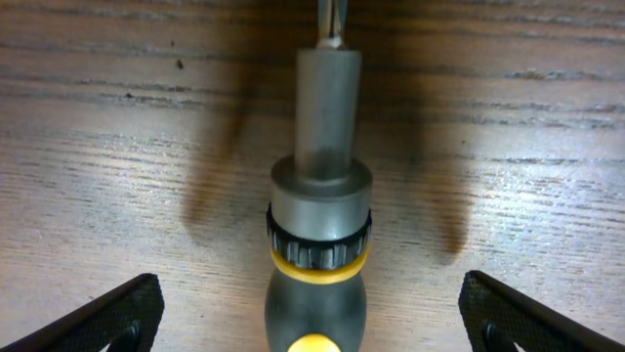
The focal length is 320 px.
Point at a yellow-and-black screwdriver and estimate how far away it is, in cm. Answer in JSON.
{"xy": [317, 214], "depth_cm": 6.2}
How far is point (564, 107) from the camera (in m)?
0.07
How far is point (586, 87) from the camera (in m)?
0.07
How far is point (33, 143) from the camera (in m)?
0.09
